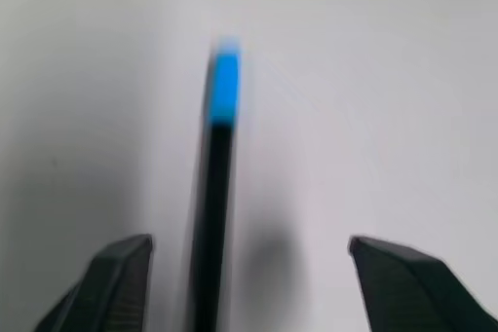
estimated width of the bright blue cap = 1.1cm
the marker distance from lens = 13.2cm
